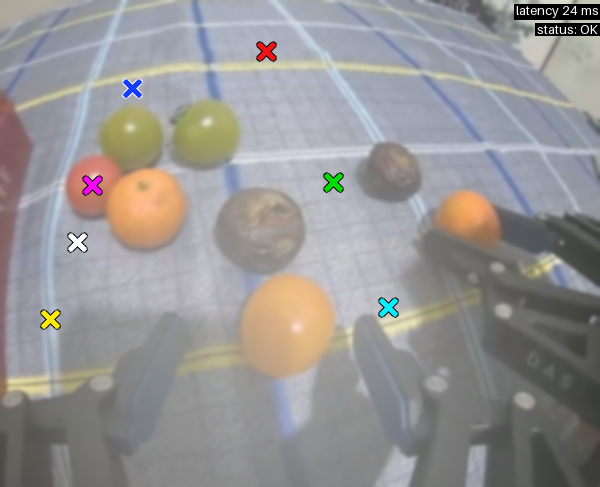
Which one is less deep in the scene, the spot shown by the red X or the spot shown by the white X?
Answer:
The spot shown by the white X
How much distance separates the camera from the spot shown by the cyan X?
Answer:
14.8 cm
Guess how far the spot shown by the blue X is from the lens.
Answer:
20.2 cm
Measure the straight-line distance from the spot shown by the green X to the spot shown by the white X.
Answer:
14.3 cm
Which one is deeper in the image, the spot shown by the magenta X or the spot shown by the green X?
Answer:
The spot shown by the green X
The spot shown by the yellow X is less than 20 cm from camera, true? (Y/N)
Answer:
Y
